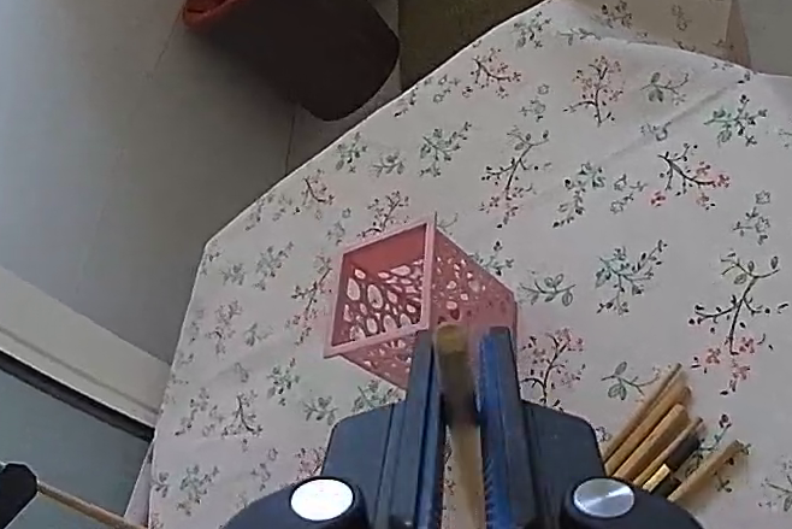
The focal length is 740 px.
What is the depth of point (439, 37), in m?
1.214
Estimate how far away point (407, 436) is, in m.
0.092
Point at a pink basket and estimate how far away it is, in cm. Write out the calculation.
Location: (385, 293)
Edges: (328, 339), (480, 267)
Size in the image = sqrt((480 - 328)^2 + (339 - 267)^2) = 168 px
True size ≈ 10.2 cm
Depth = focal length * true size / size in the image = 740 * 10.2 / 168 = 44.9 cm
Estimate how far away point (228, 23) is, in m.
1.066
